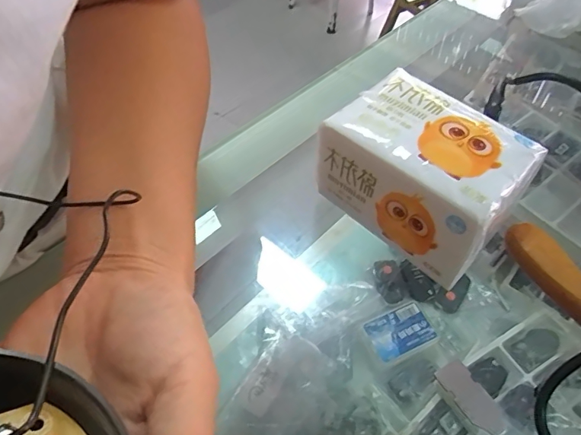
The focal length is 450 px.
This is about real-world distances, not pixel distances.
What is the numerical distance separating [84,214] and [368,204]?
6.44 inches

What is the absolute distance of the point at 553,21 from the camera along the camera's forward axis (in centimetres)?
46.2

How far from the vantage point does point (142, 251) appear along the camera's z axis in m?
0.189

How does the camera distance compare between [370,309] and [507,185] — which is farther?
[370,309]

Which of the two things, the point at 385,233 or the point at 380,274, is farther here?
the point at 380,274

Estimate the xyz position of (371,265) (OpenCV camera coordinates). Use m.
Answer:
(0.120, 0.070, 0.642)

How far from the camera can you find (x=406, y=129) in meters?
0.264

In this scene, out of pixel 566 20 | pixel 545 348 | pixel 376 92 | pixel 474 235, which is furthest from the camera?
pixel 545 348

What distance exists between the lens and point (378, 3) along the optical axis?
2.037m

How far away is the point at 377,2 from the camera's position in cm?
204.7

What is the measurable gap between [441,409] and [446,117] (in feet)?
1.181

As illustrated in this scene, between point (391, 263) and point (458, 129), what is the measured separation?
39.3 centimetres

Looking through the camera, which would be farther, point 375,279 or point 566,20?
point 375,279

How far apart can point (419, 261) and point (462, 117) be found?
9.4cm

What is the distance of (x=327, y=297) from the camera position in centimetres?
59.8

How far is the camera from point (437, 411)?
1.599 feet

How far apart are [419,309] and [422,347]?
5.5 centimetres

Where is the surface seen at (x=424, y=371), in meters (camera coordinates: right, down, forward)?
(0.165, 0.189, 0.535)

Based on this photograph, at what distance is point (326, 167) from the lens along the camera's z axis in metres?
0.296

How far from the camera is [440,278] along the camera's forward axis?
0.898ft

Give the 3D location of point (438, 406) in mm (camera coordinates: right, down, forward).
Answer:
(167, 213, 490)

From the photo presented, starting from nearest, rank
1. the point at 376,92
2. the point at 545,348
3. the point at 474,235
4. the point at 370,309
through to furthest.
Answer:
the point at 474,235 < the point at 376,92 < the point at 545,348 < the point at 370,309

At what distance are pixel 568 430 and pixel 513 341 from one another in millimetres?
110
